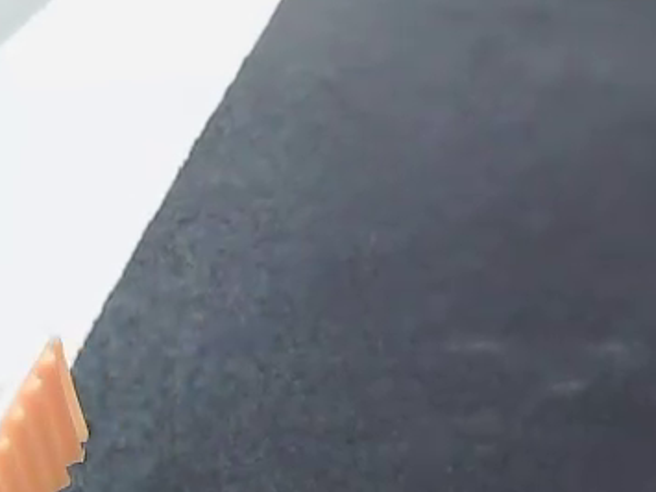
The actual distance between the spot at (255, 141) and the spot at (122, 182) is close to 0.089 m.
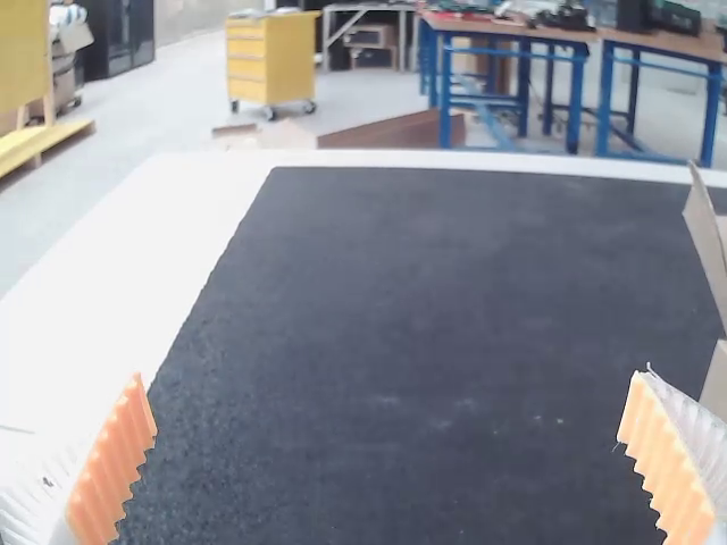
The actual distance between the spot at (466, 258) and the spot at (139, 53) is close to 8.583 m.
